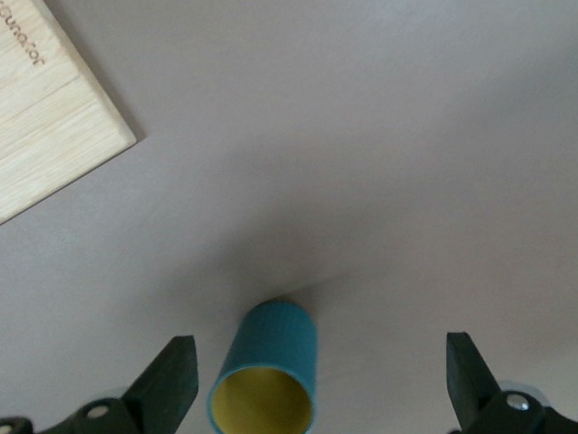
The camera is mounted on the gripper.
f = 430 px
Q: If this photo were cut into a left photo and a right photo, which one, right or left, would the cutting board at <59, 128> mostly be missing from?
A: Right
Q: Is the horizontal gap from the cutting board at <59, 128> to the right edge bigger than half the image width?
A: Yes
